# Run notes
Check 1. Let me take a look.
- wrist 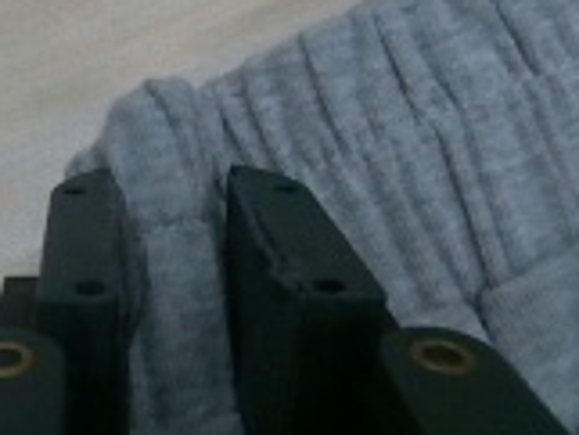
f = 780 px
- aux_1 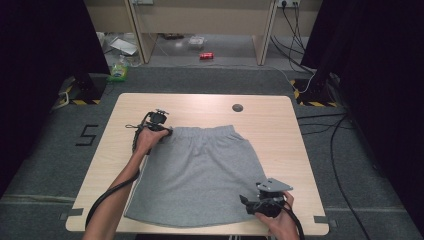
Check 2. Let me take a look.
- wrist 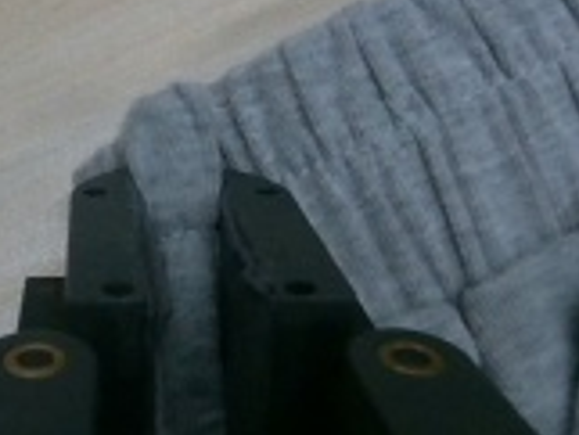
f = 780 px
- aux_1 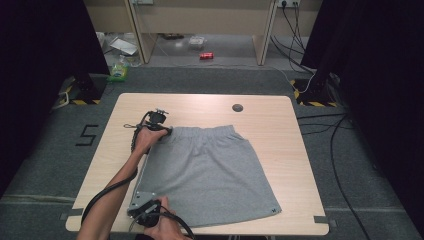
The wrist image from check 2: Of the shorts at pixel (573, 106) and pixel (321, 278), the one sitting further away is the shorts at pixel (573, 106).
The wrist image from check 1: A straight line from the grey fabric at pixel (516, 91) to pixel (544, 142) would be 0.8 centimetres long.
